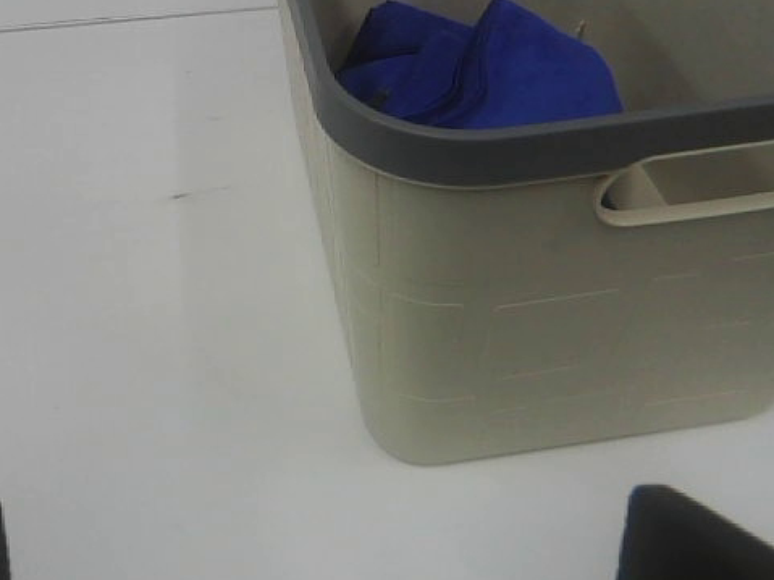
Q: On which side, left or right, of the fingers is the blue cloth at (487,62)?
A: Right.
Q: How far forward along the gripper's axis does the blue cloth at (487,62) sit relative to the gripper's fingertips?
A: About 390 millimeters.
